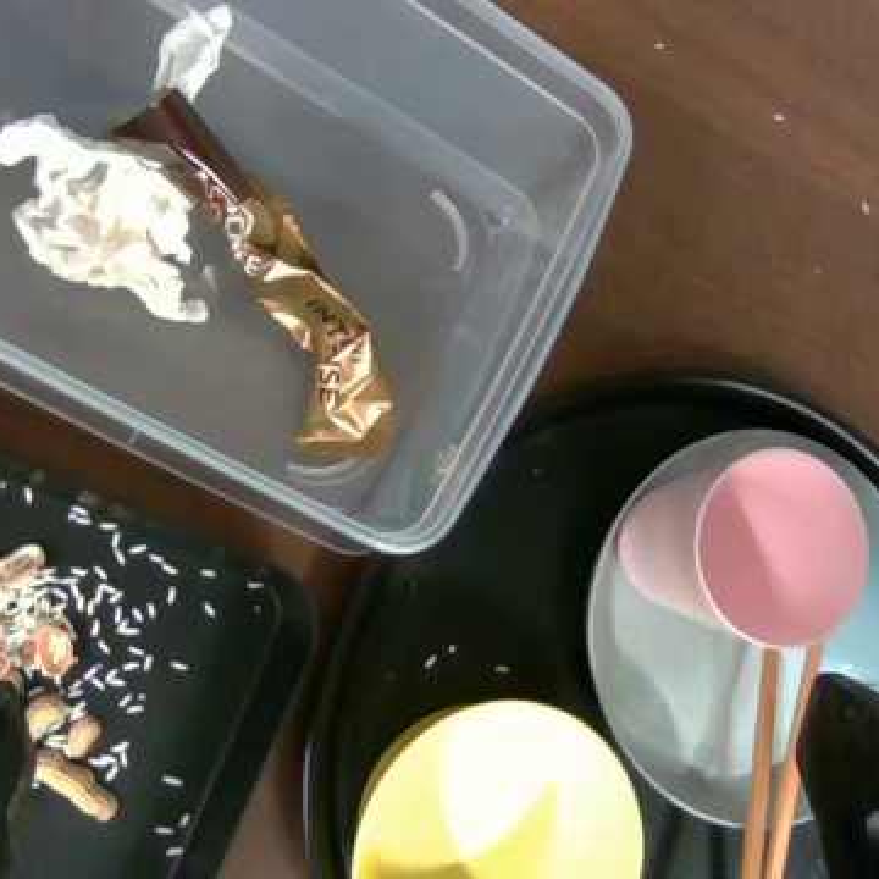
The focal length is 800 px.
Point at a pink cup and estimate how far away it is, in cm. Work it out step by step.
Pixel: (743, 548)
Edge pixels: (716, 625), (783, 450)
Size in the image = sqrt((783 - 716)^2 + (625 - 450)^2) = 187 px
Physical size ≈ 7.5 cm
Depth = focal length * physical size / size in the image = 800 * 7.5 / 187 = 32.1 cm
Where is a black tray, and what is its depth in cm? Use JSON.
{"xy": [206, 728], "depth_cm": 32.6}
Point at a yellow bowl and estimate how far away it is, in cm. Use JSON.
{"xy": [499, 792], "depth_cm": 35.0}
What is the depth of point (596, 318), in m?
0.397
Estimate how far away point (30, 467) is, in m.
0.317
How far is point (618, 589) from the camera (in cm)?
37.7
